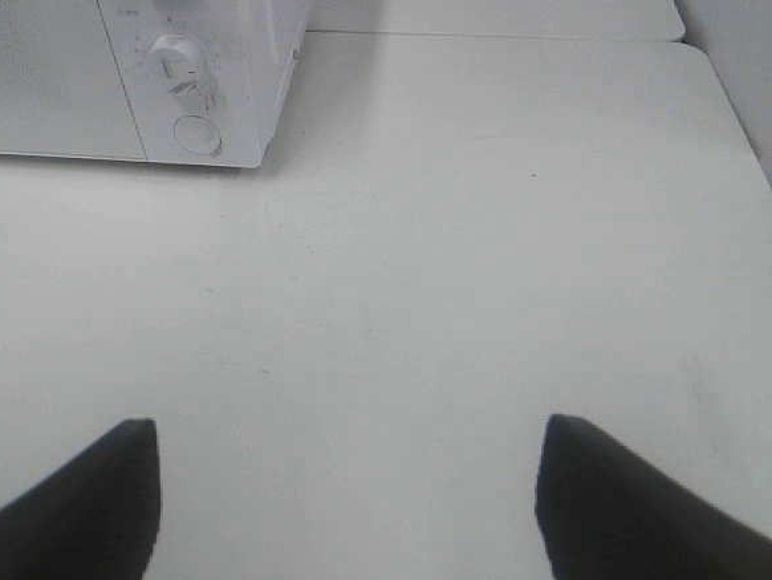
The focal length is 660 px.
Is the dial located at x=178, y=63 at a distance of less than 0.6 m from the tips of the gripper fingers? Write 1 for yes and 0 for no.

1

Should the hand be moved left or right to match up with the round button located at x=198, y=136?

Left.

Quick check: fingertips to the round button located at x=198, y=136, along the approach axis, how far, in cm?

41.7 cm along the approach axis.

